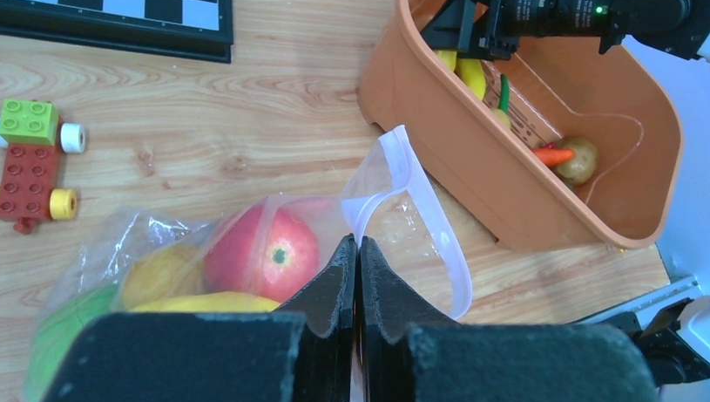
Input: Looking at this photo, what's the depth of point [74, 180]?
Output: 35.3 cm
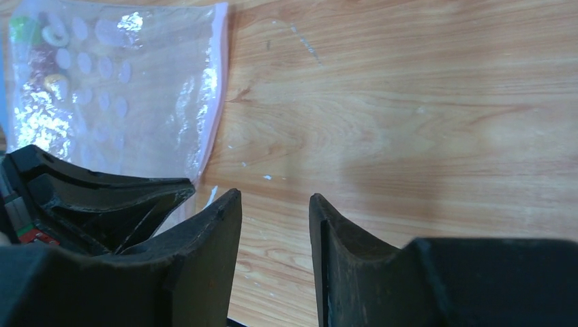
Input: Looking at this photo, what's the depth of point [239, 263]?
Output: 25.9 cm
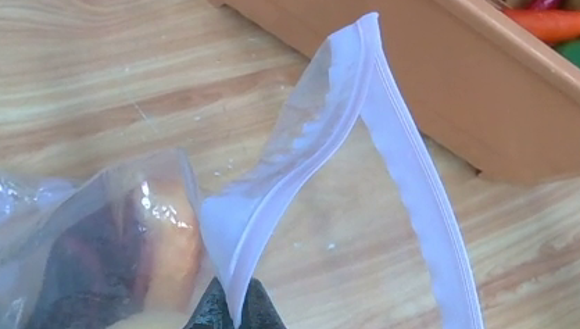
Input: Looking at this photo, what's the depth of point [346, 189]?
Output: 44.3 cm
